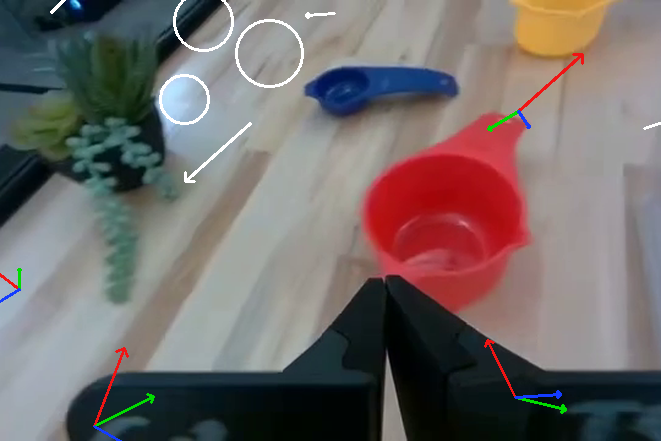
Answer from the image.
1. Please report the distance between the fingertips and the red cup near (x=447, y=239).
14.7 centimeters
